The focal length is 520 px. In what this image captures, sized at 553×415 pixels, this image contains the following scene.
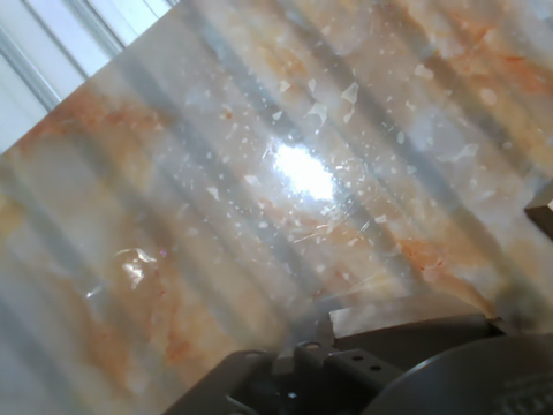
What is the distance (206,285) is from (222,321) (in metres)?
0.02

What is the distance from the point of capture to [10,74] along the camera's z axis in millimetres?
304

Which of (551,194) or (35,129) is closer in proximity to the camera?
(551,194)

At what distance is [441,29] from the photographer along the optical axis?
294 millimetres

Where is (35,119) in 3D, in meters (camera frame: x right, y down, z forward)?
(-0.132, -0.048, 0.301)

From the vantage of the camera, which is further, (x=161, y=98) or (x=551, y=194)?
(x=161, y=98)

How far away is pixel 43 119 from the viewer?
11.81 inches

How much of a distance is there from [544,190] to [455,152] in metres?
0.05

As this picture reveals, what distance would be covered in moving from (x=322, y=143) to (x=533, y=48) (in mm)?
134

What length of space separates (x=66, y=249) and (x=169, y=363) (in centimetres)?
8.3

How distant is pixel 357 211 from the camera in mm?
287

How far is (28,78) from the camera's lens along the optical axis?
0.30 meters

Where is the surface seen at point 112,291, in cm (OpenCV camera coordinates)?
(-8.8, 4.5, 29.0)

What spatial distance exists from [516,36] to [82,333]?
29.3cm

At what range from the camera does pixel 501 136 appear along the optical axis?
28.7cm

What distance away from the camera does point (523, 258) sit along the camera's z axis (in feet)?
0.92

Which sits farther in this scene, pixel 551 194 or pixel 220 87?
pixel 220 87

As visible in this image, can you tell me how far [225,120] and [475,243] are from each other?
0.16 metres

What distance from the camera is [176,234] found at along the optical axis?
0.954 feet

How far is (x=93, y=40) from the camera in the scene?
0.30 m

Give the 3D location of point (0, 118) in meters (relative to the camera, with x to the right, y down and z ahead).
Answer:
(-0.151, -0.049, 0.302)
